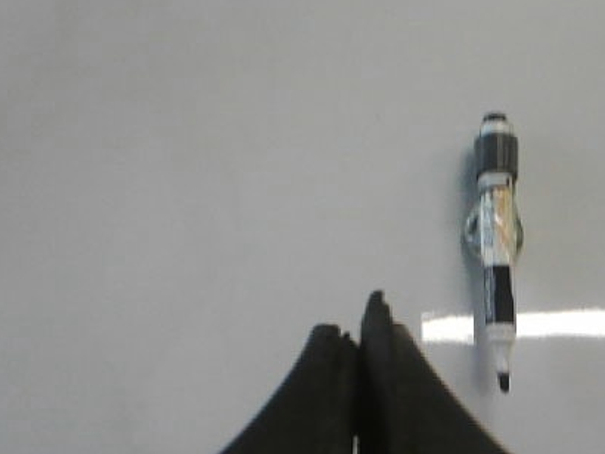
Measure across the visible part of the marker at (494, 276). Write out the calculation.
Actual size ~ 13.0 cm
Edge pixels: (494, 112), (494, 366)
Size in the image = 366 - 112 = 254 px
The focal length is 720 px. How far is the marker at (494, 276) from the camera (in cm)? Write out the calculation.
Distance = focal length * actual size / size in the image = 720 * 13.0 / 254 = 36.9 cm
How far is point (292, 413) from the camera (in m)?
0.092
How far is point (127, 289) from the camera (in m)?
0.378
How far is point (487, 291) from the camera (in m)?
0.354
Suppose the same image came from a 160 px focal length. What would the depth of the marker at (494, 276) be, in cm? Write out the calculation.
Distance = focal length * actual size / size in the image = 160 * 13.0 / 254 = 8.2 cm
